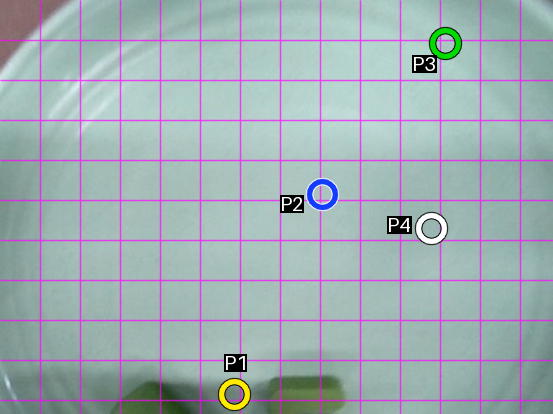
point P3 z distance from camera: 15.6 centimetres
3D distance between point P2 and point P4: 3.4 centimetres
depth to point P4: 17.2 centimetres
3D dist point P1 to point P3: 12.1 centimetres
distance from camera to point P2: 16.8 centimetres
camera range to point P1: 18.0 centimetres
